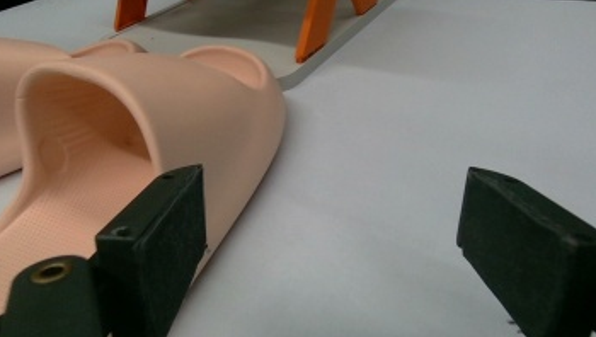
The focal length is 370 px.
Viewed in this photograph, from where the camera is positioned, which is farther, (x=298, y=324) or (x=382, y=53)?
(x=382, y=53)

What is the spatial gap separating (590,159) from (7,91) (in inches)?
13.17

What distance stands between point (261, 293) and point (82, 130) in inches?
5.08

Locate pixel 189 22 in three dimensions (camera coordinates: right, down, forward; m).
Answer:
(-0.118, -0.159, 0.399)

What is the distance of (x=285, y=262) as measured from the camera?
0.546ft

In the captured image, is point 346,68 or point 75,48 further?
point 75,48

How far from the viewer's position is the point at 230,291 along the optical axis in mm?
158

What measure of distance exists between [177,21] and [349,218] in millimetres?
334

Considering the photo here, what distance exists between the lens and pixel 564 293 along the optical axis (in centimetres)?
6.6

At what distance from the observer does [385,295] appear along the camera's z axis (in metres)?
0.15

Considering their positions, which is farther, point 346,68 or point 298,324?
point 346,68

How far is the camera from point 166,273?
73 millimetres

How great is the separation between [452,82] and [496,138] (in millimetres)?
68

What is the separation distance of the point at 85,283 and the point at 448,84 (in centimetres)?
26.2

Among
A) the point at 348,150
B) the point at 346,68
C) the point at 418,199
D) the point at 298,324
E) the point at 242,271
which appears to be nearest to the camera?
the point at 298,324

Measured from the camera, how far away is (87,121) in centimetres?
19.8

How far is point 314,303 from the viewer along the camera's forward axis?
0.493ft

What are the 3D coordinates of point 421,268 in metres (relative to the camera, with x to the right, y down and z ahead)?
(0.052, 0.042, 0.157)

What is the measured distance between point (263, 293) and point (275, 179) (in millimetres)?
70

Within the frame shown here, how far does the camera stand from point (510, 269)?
0.08m

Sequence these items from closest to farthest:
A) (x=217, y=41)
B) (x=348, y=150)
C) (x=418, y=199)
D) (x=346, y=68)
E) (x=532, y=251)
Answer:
(x=532, y=251) < (x=418, y=199) < (x=348, y=150) < (x=346, y=68) < (x=217, y=41)

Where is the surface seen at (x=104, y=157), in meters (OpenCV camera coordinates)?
(-0.107, -0.006, 0.203)

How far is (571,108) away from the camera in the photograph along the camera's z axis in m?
0.23
